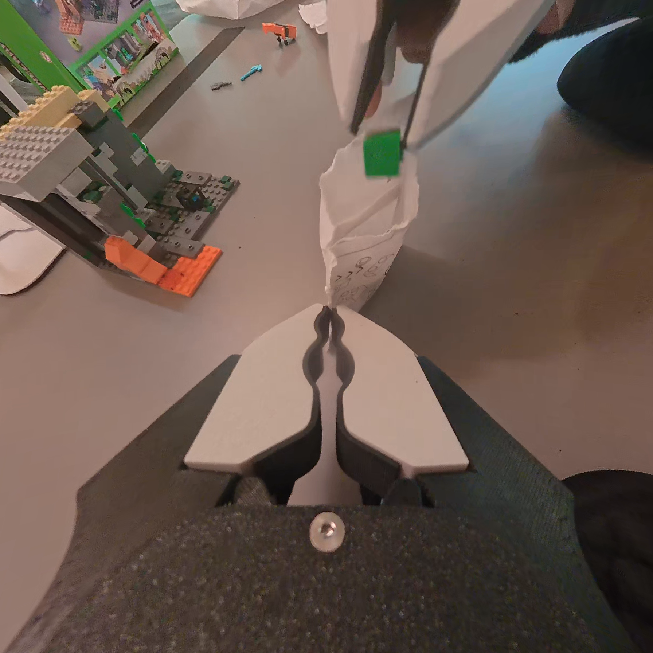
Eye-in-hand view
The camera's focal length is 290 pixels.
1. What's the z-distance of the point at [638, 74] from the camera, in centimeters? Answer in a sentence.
The point at [638, 74] lies at roughly 21.0 cm from the camera.
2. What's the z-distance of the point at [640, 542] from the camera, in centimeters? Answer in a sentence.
The point at [640, 542] lies at roughly 10.2 cm from the camera.
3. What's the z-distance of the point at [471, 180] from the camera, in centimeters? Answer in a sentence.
The point at [471, 180] lies at roughly 22.5 cm from the camera.
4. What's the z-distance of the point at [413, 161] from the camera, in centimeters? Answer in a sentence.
The point at [413, 161] lies at roughly 10.7 cm from the camera.
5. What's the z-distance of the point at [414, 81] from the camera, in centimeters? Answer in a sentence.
The point at [414, 81] lies at roughly 30.6 cm from the camera.
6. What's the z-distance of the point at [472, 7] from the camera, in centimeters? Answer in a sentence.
The point at [472, 7] lies at roughly 7.9 cm from the camera.
